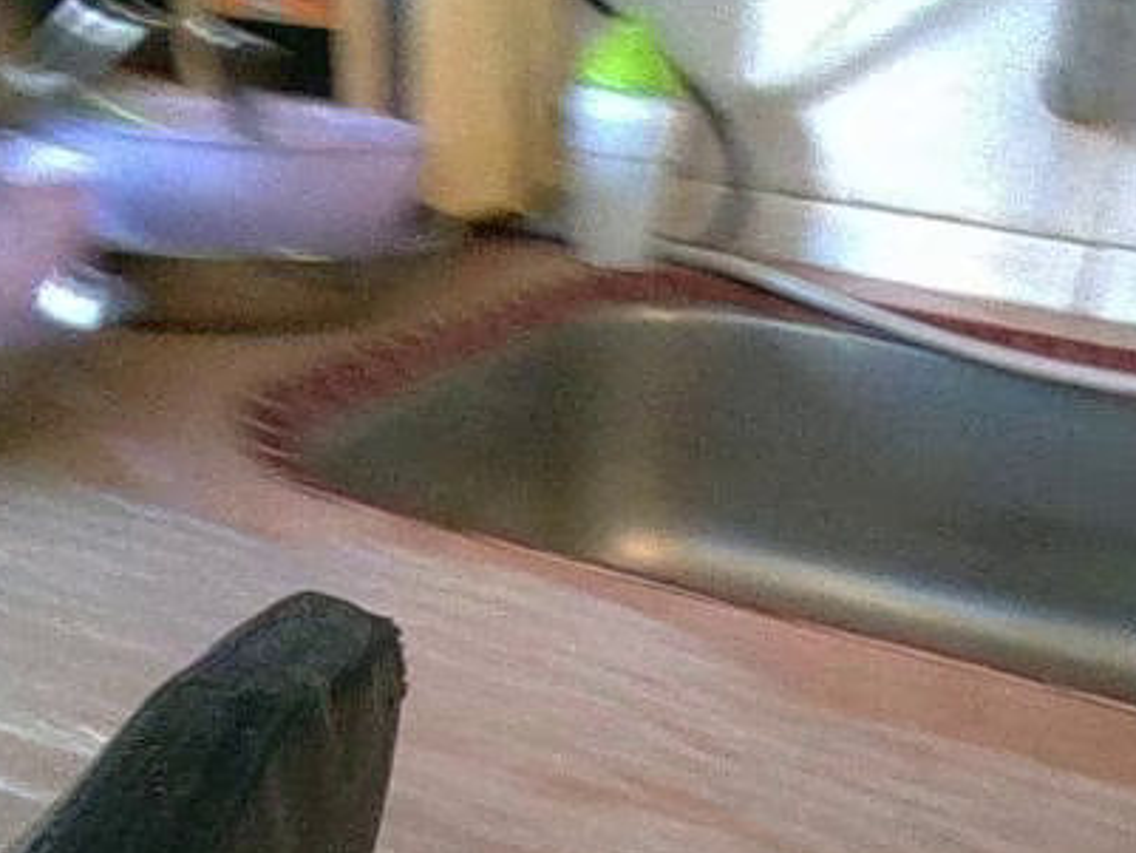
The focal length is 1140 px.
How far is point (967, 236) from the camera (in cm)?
60.0
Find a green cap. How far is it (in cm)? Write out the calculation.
Pixel: (627, 60)
Endpoints: (586, 47), (670, 61)
Apparent size = √((670 - 586)² + (61 - 47)²) = 85 px
Real size ≈ 4.0 cm
Distance = focal length × real size / apparent size = 1140 × 4.0 / 85 = 53.6 cm
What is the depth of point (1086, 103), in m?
0.499
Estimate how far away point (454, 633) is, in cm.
22.1
